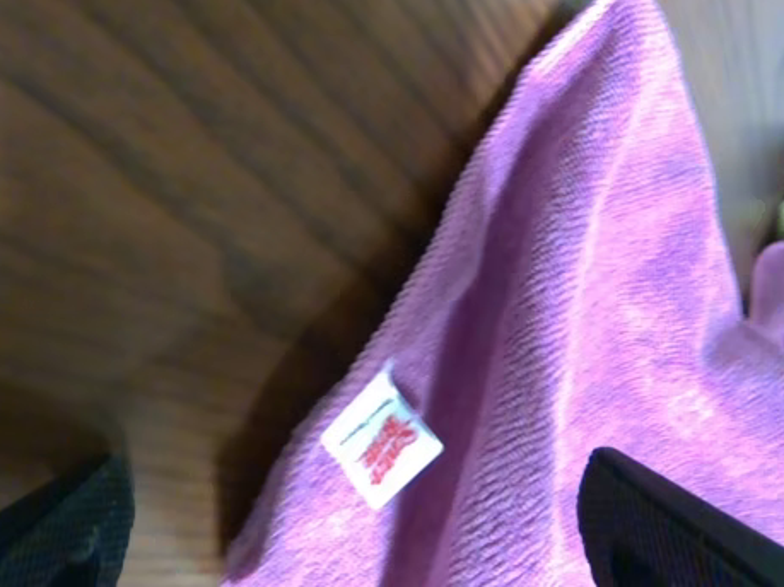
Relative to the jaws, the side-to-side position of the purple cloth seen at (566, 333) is 5.7cm right.
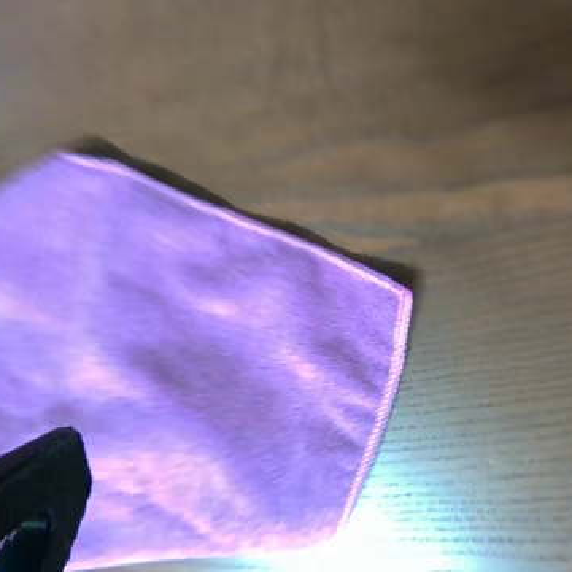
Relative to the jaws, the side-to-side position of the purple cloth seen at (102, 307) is 12.3cm left.
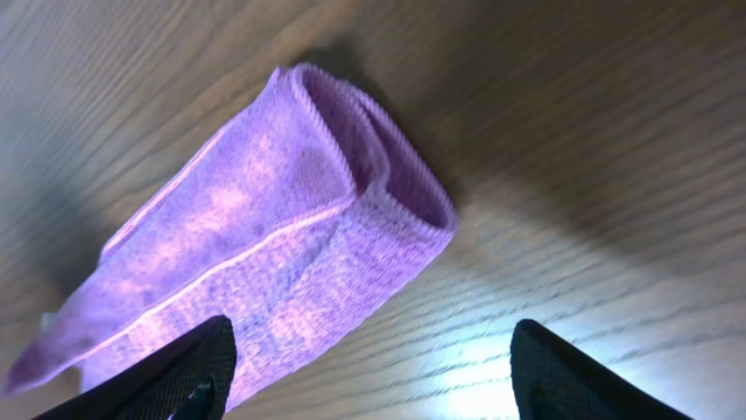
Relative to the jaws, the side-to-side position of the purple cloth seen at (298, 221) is 3.0cm left.
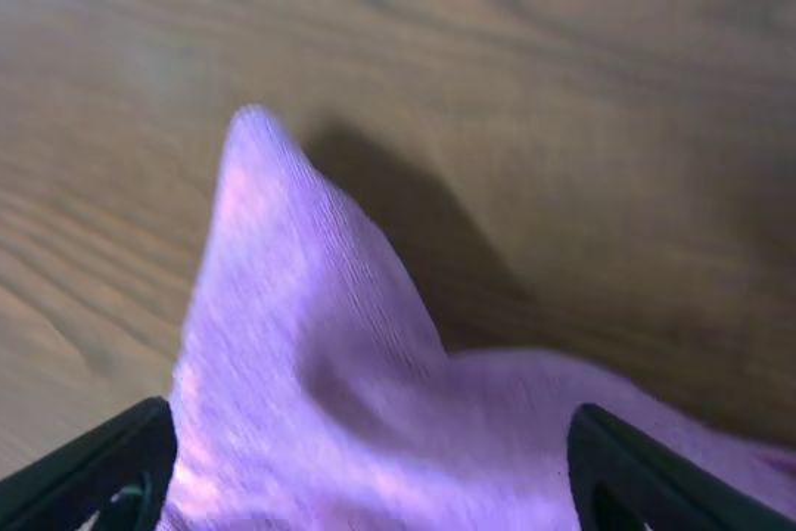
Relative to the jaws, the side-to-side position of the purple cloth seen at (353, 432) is 0.6cm left.
